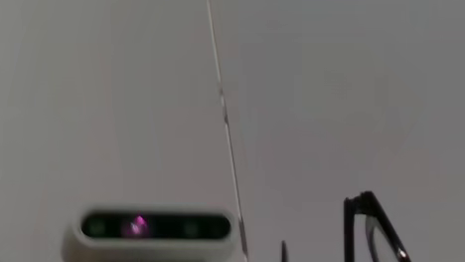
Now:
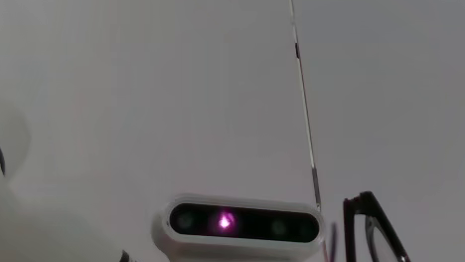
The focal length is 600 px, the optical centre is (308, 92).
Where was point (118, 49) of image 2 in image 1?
[37, 98]
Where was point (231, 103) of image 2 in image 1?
[154, 152]
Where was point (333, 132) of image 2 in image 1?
[258, 180]
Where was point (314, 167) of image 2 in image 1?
[239, 216]
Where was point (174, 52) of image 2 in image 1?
[95, 101]
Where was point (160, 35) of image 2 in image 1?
[81, 84]
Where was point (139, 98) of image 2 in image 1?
[57, 148]
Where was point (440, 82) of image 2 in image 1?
[361, 128]
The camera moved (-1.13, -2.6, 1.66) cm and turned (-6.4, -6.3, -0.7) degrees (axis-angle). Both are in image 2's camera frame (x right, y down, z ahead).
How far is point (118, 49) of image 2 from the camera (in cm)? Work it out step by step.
Same point in image 1: (37, 98)
Lens distortion: small
Without the rotation = (37, 98) rotated by (6.4, 6.3, 0.7) degrees = (112, 29)
Parallax in y = 29 - 49 = -20 px
Pixels from centre = 29 - 92 = -63 px
Depth = (focal length * move down - pixels from centre * move ahead) / parallax = (600 * (-2.6) - (-63) * 1.66) / (-20) = (-1560 - (-104.58)) / (-20) = -1455.42 / (-20) = 72.8 cm
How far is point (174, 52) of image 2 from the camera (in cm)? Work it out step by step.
Same point in image 1: (95, 101)
Lens distortion: small
Without the rotation = (95, 101) rotated by (6.4, 6.3, 0.7) degrees = (166, 32)
Parallax in y = 32 - 52 = -20 px
Pixels from centre = 32 - 92 = -60 px
Depth = (focal length * move down - pixels from centre * move ahead) / parallax = (600 * (-2.6) - (-60) * 1.66) / (-20) = (-1560 - (-99.6)) / (-20) = -1460.4 / (-20) = 73.0 cm
